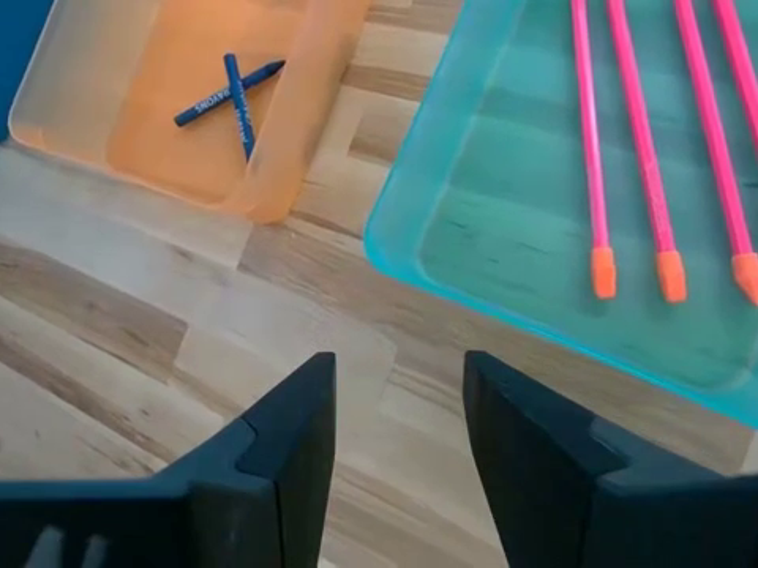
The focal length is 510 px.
Does the left side of the frame lie nearer to the long pink pencil located at column 749, row 275 than the right side does? Answer in JSON.
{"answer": "no"}
Which gripper side, left or right, should face the long pink pencil located at column 749, row 275 for a sideways push, as the camera sees it? Answer in JSON.
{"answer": "right"}
